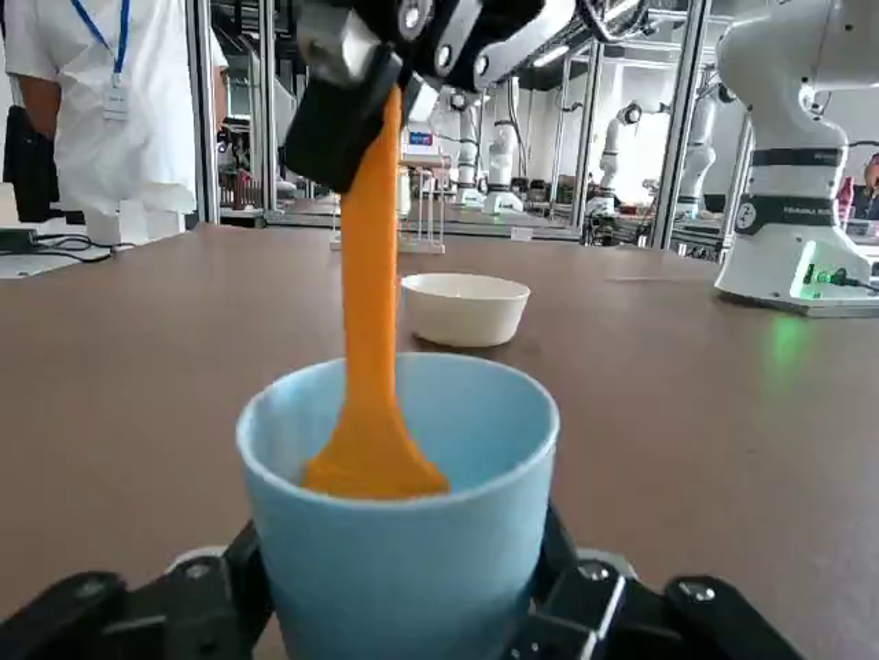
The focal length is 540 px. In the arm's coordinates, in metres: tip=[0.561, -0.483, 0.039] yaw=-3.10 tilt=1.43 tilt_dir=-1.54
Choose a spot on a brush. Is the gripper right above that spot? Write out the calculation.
Brush: at (367, 332)
Going straight down, the gripper lands at: (413, 510)
Offset right in the image ~ -0.011 m
Offset up in the image ~ -0.019 m (measured parallel to the ground, though from here the point appears above the landing spot)
Image right, in the arm's axes = (cos(yaw), sin(yaw)) = (cos(-3.10), sin(-3.10)) = (-0.999, -0.042)
Image up, in the arm's axes = (-sin(yaw), cos(yaw)) = (0.042, -0.999)
Move = offset right * image right + offset up * image up = -0.011 * (-0.999, -0.042) + (-0.019) * (0.042, -0.999) = (0.010, 0.019) m
Target = tip + move = (0.561, -0.483) + (0.010, 0.019) = (0.571, -0.464) m
Length of the move = sqrt(0.010**2 + 0.019**2) = 0.021 m
Lined up (within 0.02 m)? 0.021 >= 0.02, so no
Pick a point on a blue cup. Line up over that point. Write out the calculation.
Blue cup: at (397, 509)
Going straight down, the gripper lands at: (413, 510)
Offset right in the image ~ 0.001 m
Offset up in the image ~ -0.059 m
Image right, in the arm's axes = (cos(yaw), sin(yaw)) = (cos(-3.10), sin(-3.10)) = (-0.999, -0.042)
Image up, in the arm's axes = (-sin(yaw), cos(yaw)) = (0.042, -0.999)
Move = offset right * image right + offset up * image up = 0.001 * (-0.999, -0.042) + (-0.059) * (0.042, -0.999) = (-0.003, 0.059) m
Target = tip + move = (0.561, -0.483) + (-0.003, 0.059) = (0.558, -0.424) m
Length of the move = sqrt((-0.003)**2 + 0.059**2) = 0.059 m
Lined up before moving (within 0.02 m)? 0.059 >= 0.02, so no
